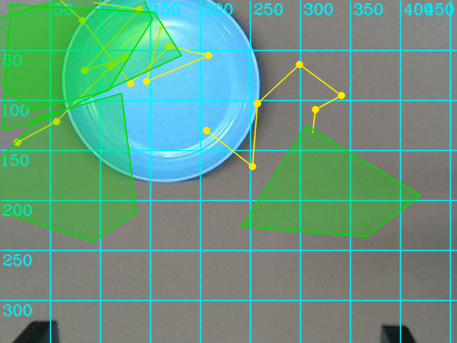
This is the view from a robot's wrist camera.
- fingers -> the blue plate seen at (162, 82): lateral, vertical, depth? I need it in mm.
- left 87 millimetres; up 73 millimetres; forward 413 millimetres
